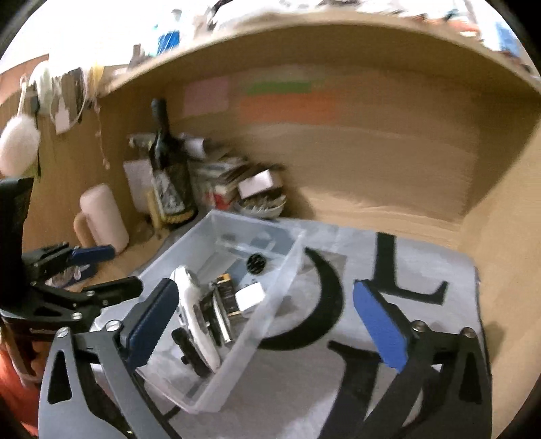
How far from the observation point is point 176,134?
0.52 metres

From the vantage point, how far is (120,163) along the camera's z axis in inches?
15.80

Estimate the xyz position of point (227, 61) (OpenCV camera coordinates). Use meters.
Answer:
(-0.064, -0.276, 0.270)

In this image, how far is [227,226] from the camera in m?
0.34

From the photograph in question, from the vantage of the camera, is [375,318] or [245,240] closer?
[375,318]

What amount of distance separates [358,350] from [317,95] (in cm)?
42.1

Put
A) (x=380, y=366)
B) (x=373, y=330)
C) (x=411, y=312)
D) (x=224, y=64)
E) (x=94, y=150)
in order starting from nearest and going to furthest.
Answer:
(x=373, y=330)
(x=380, y=366)
(x=411, y=312)
(x=224, y=64)
(x=94, y=150)

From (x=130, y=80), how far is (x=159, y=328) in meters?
0.39

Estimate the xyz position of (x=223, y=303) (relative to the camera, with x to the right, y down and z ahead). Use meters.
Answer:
(-0.054, 0.105, 0.257)

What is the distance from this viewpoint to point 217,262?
34.6cm

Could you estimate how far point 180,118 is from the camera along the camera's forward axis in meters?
0.48

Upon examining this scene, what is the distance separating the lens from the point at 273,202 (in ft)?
1.38

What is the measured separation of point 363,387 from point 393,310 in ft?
0.56

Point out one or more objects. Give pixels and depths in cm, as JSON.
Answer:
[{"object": "mat", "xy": [423, 263], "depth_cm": 28.6}, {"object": "white card", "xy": [250, 297], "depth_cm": 24.2}]

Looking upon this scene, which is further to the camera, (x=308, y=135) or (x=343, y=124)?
(x=308, y=135)

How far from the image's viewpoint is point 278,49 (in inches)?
8.58

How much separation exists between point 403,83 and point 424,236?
330 mm

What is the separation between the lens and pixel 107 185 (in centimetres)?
38.0
